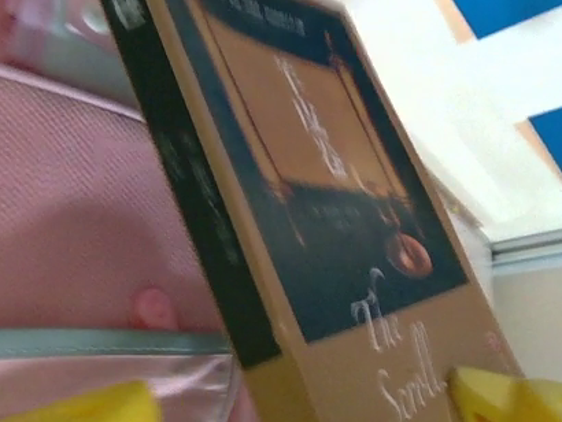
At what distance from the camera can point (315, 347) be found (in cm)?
11.8

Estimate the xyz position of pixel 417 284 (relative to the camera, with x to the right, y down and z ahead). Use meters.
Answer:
(0.045, 0.024, 0.175)

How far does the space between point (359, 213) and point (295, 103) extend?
4.0 centimetres

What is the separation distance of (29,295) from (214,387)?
0.08 m

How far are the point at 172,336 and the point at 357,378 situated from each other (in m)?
0.11

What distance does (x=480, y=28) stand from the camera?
1.507 feet

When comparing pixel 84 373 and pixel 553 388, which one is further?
pixel 84 373

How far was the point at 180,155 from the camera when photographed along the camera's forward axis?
0.12m

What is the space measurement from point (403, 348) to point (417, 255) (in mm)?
48

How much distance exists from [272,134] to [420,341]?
0.07 m

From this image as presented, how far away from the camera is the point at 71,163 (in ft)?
0.66

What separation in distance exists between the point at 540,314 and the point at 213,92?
725 millimetres

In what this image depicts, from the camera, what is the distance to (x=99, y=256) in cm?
20.0

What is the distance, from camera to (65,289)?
0.619 ft

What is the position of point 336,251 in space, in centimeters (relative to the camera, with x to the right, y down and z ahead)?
(1.5, 1.1, 14.5)

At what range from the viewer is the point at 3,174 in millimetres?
181

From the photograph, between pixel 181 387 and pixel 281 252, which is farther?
pixel 181 387

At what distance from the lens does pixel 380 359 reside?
0.14 metres

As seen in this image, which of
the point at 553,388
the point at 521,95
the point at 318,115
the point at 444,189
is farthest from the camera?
the point at 444,189

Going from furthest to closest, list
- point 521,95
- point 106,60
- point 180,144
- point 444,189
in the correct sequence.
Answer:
1. point 444,189
2. point 521,95
3. point 106,60
4. point 180,144

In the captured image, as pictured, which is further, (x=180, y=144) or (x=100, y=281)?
(x=100, y=281)

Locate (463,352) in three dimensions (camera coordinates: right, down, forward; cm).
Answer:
(6.2, 4.8, 17.8)

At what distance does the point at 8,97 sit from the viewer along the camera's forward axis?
18.9 cm
